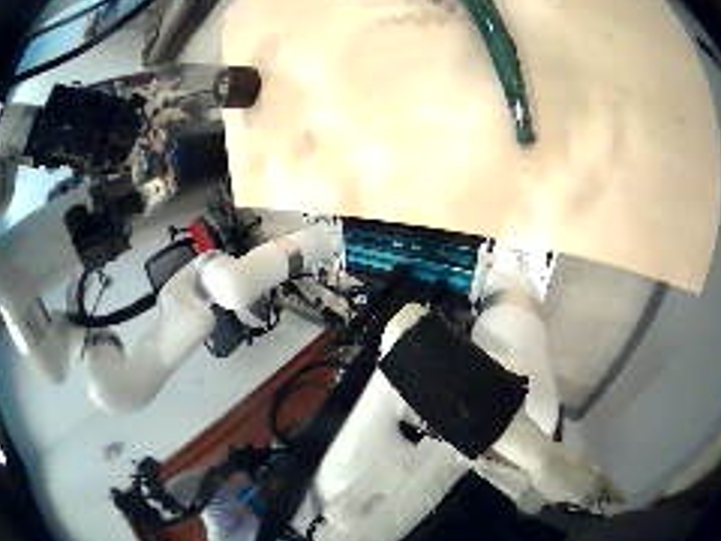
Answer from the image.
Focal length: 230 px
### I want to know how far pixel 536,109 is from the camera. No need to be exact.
21 centimetres

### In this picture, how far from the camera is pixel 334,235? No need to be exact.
57 centimetres

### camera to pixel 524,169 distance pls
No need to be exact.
26 centimetres

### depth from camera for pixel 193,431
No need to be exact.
101 centimetres

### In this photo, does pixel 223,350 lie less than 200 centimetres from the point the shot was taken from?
yes

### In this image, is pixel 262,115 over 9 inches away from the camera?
yes

